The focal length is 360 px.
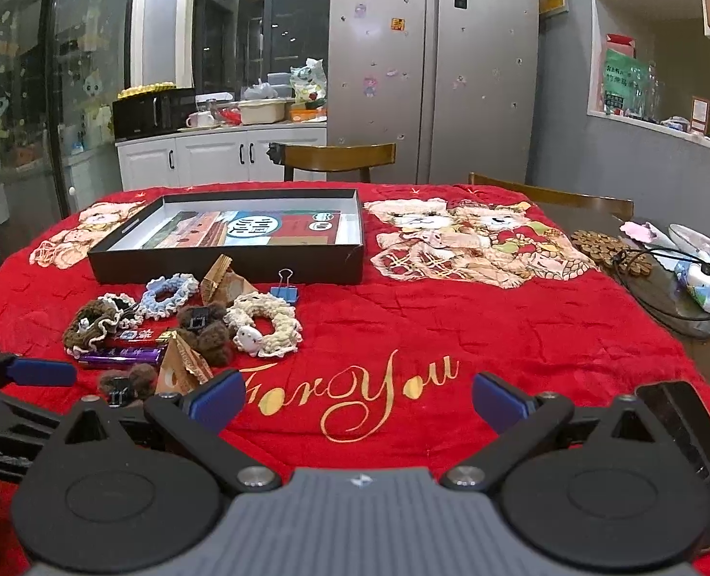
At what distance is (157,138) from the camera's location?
1739 millimetres

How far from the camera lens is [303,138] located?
1775 millimetres

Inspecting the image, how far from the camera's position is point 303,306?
32.4 cm

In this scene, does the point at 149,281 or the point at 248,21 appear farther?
the point at 248,21

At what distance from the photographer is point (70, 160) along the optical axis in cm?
150.8

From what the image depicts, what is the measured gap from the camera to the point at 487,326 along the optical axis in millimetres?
297

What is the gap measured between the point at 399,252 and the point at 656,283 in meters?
0.41

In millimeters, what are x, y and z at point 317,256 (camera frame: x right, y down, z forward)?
(-36, -30, 344)

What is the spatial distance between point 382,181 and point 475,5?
3.052 ft

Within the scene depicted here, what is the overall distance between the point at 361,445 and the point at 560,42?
1725 millimetres

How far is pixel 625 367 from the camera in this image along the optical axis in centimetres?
23.8

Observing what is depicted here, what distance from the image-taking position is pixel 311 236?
1.477 feet

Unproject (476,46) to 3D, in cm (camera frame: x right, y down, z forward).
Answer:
(51.2, -102.8, 121.0)

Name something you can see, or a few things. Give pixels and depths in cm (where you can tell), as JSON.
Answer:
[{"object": "dark phone", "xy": [694, 443]}, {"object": "gold lettering", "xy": [414, 389], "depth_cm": 23.4}, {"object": "shallow black box", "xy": [161, 266], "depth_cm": 34.4}]

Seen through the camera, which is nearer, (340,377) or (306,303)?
(340,377)

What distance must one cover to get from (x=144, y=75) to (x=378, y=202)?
2.39 metres

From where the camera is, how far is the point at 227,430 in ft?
0.66

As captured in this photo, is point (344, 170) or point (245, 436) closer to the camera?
point (245, 436)
